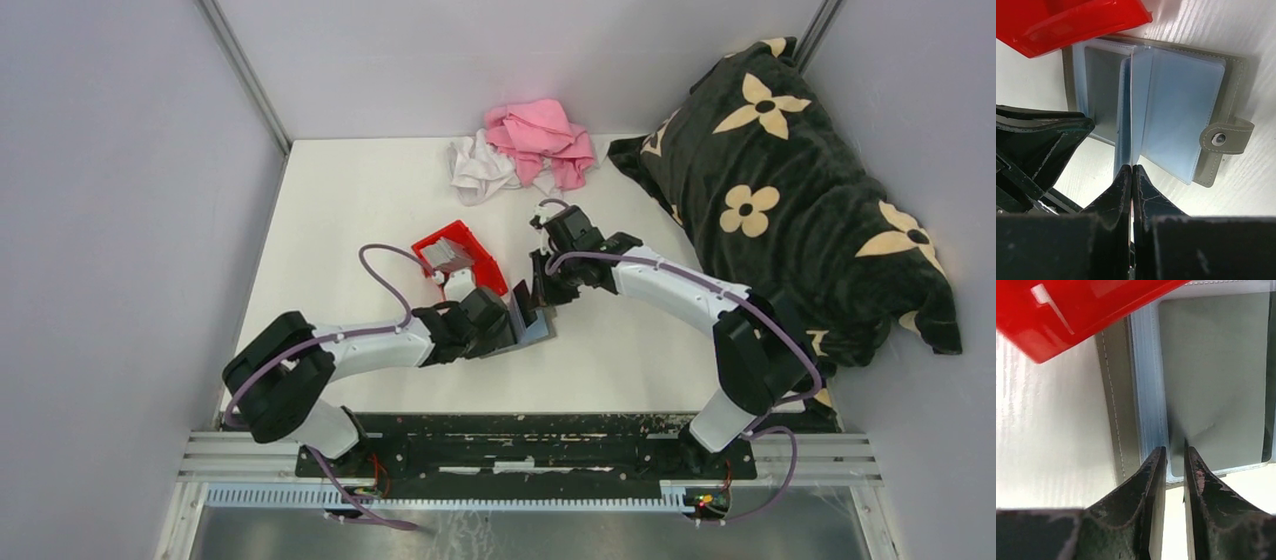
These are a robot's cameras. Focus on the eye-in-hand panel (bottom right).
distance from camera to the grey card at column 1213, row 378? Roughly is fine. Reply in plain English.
The depth at the grey card at column 1213, row 378 is 14cm.

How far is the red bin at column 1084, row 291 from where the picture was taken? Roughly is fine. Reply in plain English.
Looking through the camera, the red bin at column 1084, row 291 is about 9cm away.

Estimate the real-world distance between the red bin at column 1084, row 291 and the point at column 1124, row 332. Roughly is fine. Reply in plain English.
The distance from the red bin at column 1084, row 291 to the point at column 1124, row 332 is 4cm.

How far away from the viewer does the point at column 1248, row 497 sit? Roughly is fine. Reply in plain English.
The distance between the camera and the point at column 1248, row 497 comes out to 18cm.

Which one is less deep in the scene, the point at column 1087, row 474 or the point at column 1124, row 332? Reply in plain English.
From the camera's viewpoint, the closer of the point at column 1087, row 474 and the point at column 1124, row 332 is the point at column 1124, row 332.

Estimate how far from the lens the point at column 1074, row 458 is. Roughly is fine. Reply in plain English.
Seen from the camera, the point at column 1074, row 458 lies at a depth of 15cm.

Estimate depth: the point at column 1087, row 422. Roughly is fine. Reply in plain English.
Seen from the camera, the point at column 1087, row 422 lies at a depth of 14cm.

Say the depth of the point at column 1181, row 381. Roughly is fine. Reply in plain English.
The depth of the point at column 1181, row 381 is 13cm.

